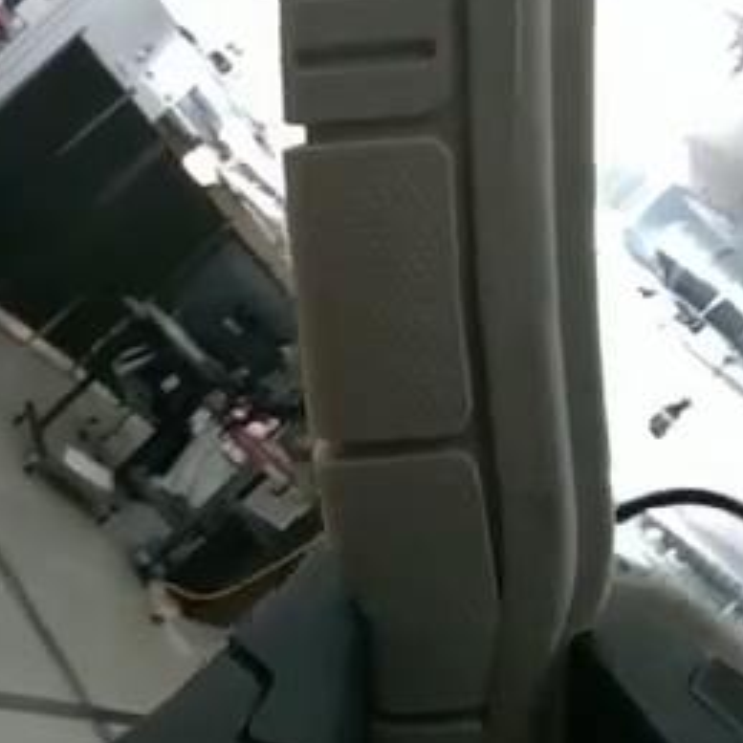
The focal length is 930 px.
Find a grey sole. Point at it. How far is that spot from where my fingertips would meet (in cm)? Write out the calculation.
Where the fingertips would meet: pixel (439, 575), depth ≈ 11.0 cm
Grey sole: pixel (417, 319), depth ≈ 7.6 cm
Forward = object depth - fingertip depth = 7.6 - 11.0 = -3.4 cm
Right of the fingertips ≈ -0.5 cm
Down from the fingertips ≈ -2.7 cm
Distance = sqrt(forward^2 + right^2 + down^2) = sqrt((-3.4)^2 + (-0.5)^2 + (-2.7)^2) = 4.4 cm
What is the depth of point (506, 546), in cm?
7.9
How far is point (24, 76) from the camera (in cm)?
428.4
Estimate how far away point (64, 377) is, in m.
4.828
